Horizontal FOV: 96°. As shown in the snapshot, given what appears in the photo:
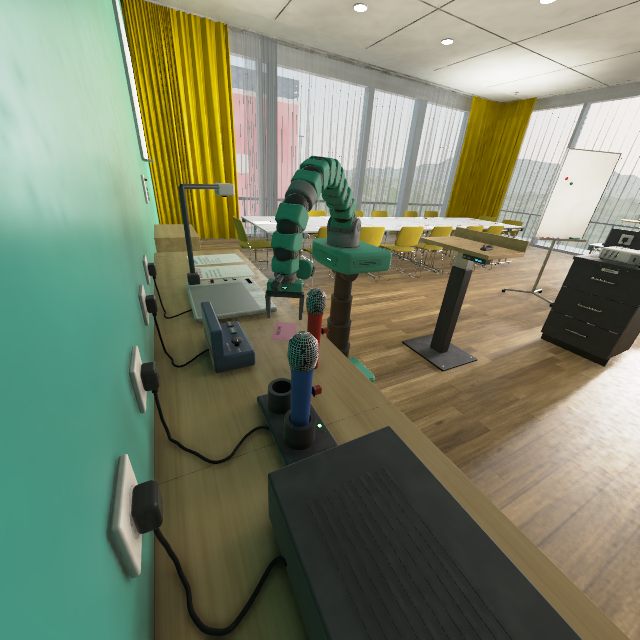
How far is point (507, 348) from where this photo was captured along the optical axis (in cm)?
278.7

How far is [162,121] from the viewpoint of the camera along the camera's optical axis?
16.562 ft

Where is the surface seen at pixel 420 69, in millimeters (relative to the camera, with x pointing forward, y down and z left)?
(6243, -5463, -2192)

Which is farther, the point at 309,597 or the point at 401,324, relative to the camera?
the point at 401,324

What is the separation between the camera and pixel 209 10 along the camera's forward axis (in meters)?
4.536

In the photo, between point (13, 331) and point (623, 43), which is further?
point (623, 43)

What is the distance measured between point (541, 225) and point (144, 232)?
14.560 feet

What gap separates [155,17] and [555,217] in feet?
21.583

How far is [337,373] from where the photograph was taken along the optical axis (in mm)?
800

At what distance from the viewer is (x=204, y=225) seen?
19.659 feet

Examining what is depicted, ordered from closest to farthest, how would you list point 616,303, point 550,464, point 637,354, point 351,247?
point 351,247 < point 550,464 < point 616,303 < point 637,354

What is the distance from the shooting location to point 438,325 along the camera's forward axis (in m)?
2.537

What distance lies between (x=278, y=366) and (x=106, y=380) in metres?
0.508

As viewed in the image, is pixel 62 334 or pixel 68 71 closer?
pixel 62 334

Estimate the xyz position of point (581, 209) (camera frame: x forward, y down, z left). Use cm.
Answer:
(365.7, -141.1, -334.0)

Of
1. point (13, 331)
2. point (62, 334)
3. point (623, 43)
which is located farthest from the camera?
point (623, 43)

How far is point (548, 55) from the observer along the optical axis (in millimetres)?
5136

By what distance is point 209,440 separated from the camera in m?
0.574

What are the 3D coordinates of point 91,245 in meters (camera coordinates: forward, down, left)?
(0.355, -0.092, 0.284)

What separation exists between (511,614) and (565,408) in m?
2.394

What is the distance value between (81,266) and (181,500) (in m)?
0.389

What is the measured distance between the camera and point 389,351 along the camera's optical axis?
259.4 cm

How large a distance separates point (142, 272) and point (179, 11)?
20.301 ft
